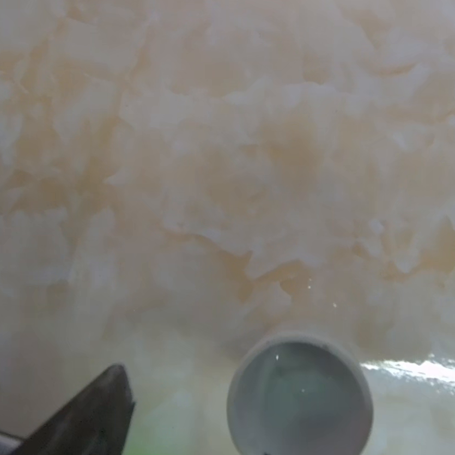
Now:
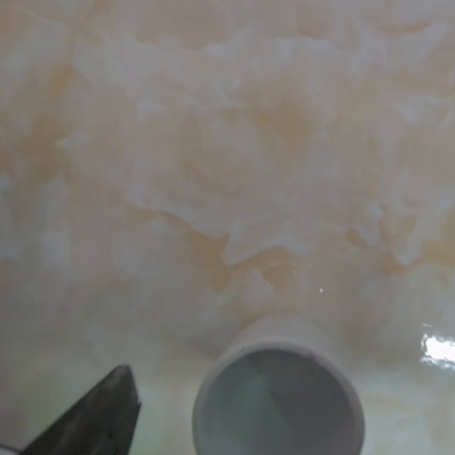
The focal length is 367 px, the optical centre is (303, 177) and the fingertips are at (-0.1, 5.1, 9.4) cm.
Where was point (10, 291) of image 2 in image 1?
[65, 308]
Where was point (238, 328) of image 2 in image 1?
[261, 333]
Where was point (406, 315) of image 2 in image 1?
[408, 318]
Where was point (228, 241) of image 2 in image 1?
[251, 257]
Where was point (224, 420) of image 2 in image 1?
[253, 408]
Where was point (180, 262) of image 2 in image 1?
[209, 278]
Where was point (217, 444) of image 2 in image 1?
[248, 429]
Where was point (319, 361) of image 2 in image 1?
[332, 351]
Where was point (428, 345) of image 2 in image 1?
[430, 345]
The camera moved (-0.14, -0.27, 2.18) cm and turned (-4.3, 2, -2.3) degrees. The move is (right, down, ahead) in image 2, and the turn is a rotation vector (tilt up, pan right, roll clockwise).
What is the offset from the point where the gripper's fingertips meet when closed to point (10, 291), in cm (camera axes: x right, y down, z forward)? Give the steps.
Match in image 1: (65, 308)
Lens distortion: small
With the camera's turn undone = (65, 308) rotated by (4.3, -2, 2.3) degrees = (48, 271)
Disparity in x = 48 - 10 = 38 px
Pixels from centre = 48 - 303 = -255 px
Depth = (focal length × move right - pixels from centre × move ahead) / disparity = (367 × (-0.14) - (-255) × 2.18) / 38 = (-51.38 - (-555.9)) / 38 = 504.52 / 38 = 13.3 cm
Right of the camera ≈ -10.7 cm
Down from the camera ≈ 3.9 cm
From the fingertips = (right, down, depth) - fingertips = (-10.7, 3.9, 13.3) - (-0.1, 5.1, 9.4) = (-10.6, -1.2, 3.9) cm
If I closed now, would that point be between the fingertips? no
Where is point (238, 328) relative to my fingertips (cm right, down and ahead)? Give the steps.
Match in image 1: (261, 333)
Lens distortion: small
With the camera's turn undone = (261, 333) rotated by (4.3, -2, 2.3) degrees = (244, 300)
Disparity in y = 300 - 328 = -28 px
Pixels from centre = 300 - 177 = 123 px
Depth = (focal length × move down - pixels from centre × move ahead) / disparity = (367 × (-0.27) - 123 × 2.18) / (-28) = (-99.09 - 268.14) / (-28) = -367.23 / (-28) = 13.1 cm
Right of the camera ≈ -2.3 cm
Down from the camera ≈ 5.0 cm
From the fingertips = (right, down, depth) - fingertips = (-2.3, 5.0, 13.1) - (-0.1, 5.1, 9.4) = (-2.2, -0.1, 3.7) cm
If I closed now, would that point be between the fingertips? no
